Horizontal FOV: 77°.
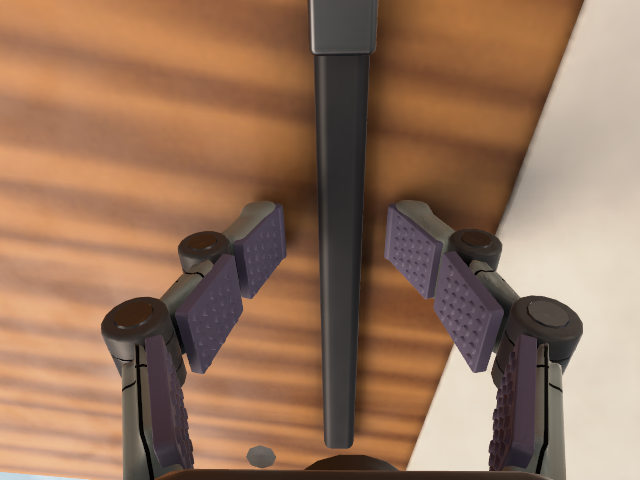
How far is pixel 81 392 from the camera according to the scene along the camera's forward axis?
8.09 inches

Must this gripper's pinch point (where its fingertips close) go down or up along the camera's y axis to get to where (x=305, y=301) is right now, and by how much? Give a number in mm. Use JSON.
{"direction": "down", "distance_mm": 25}

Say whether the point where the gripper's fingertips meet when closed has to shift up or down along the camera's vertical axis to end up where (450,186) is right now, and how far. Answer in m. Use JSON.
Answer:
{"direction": "up", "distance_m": 0.019}

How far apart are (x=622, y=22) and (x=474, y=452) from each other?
20.9 centimetres

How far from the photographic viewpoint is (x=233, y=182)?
140 mm

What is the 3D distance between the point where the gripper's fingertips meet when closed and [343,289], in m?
0.024

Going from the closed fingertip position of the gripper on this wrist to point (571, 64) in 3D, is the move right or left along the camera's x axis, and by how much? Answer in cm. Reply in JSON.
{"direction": "right", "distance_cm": 6.7}

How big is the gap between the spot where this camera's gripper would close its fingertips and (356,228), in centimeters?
0.9

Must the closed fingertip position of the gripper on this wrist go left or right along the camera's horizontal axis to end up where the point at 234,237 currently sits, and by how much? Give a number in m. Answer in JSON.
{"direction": "left", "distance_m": 0.031}

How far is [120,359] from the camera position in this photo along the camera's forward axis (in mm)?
91

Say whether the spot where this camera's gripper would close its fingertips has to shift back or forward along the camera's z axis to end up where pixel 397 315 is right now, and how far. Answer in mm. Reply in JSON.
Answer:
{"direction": "forward", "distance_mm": 32}

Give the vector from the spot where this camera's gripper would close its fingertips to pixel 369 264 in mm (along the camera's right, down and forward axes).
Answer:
(14, 9, 18)

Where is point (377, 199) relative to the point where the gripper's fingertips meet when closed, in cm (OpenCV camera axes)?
(1.5, -1.5, 0.2)

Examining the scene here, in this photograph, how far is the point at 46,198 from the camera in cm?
14.5

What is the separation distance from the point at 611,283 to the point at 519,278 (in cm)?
3.6

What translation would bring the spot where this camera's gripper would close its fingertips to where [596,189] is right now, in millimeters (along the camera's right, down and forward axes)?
(88, -18, -5)

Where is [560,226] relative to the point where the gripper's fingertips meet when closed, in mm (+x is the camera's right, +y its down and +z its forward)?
(81, -5, 3)

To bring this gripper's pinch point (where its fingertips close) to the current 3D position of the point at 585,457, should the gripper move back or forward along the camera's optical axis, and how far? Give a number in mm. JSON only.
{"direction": "forward", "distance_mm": 81}

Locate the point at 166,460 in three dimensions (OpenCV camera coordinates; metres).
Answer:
(-0.027, 0.038, 0.070)
